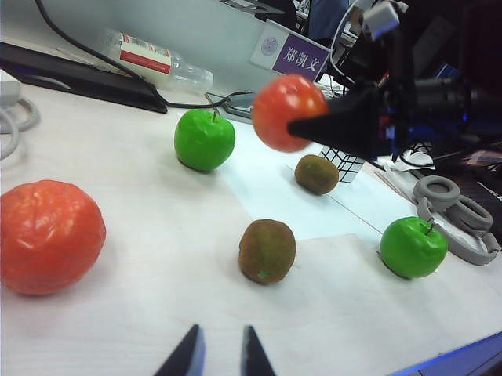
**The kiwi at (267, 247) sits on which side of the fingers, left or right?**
Right

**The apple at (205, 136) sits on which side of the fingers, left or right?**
Left

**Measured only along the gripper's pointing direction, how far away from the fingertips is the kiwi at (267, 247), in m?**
0.208 meters

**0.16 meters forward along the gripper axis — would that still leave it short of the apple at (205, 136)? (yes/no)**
Yes

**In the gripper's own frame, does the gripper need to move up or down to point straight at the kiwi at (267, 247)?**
Down

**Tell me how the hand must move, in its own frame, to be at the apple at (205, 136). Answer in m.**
Left 0.059 meters, then down 0.078 meters, then forward 0.352 meters

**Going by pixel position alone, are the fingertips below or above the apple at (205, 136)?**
Below

